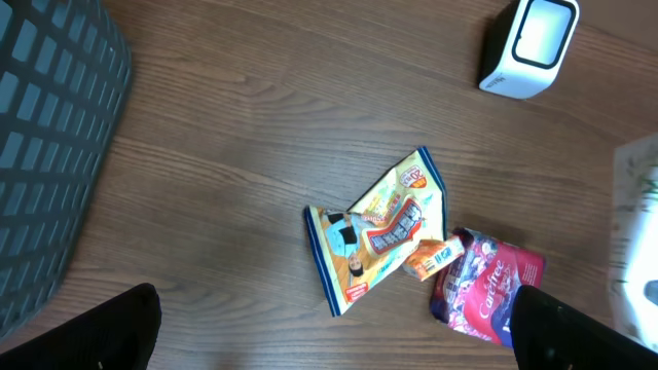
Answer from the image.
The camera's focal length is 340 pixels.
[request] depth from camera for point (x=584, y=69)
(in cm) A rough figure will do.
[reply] About 54 cm from the camera.
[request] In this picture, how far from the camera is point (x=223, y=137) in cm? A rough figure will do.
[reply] Maybe 44 cm.
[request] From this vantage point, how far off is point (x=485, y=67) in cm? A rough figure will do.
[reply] I'd estimate 49 cm.
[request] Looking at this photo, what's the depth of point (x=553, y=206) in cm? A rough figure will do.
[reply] Approximately 52 cm.
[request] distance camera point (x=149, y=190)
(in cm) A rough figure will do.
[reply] It's 42 cm away.
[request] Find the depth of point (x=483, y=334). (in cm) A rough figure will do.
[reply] Estimated at 44 cm.
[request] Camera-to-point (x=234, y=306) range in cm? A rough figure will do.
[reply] Close to 43 cm.
